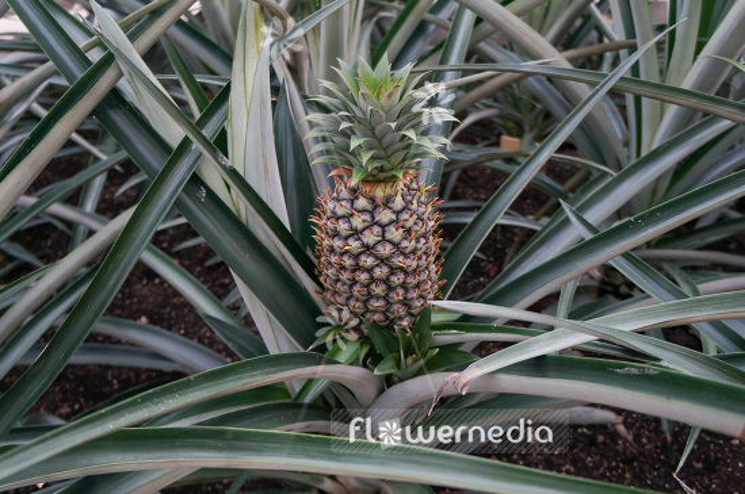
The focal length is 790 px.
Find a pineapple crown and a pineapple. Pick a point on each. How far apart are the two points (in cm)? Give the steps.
Pineapple crown: pixel (377, 123), depth ≈ 75.2 cm
Pineapple: pixel (378, 198), depth ≈ 77.0 cm
Difference across the image ≈ 7.0 cm
Depth difference = 77.0 - 75.2 = 1.8 cm
Distance = √(difference across the image² + depth difference²) = √(7.0² + 1.8²) = 7.2 cm
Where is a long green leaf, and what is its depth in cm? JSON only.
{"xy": [520, 180], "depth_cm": 83.1}
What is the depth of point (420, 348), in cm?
79.0
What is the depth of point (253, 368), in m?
0.681
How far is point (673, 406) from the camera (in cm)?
59.0
